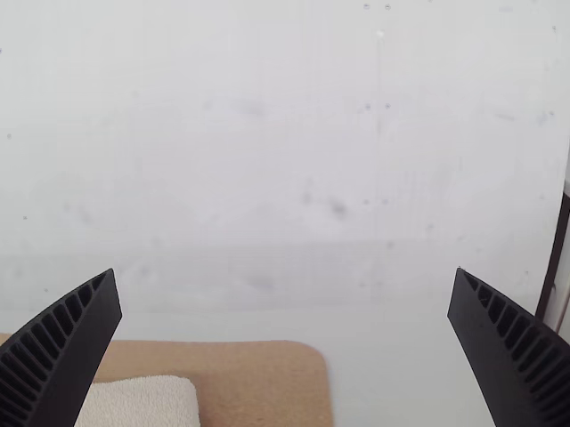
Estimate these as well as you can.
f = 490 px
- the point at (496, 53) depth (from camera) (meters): 0.629
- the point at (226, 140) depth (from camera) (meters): 0.661
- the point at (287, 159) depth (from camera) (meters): 0.679
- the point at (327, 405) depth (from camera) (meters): 0.374
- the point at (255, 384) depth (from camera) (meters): 0.399
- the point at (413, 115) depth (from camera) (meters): 0.664
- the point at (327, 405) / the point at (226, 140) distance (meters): 0.405
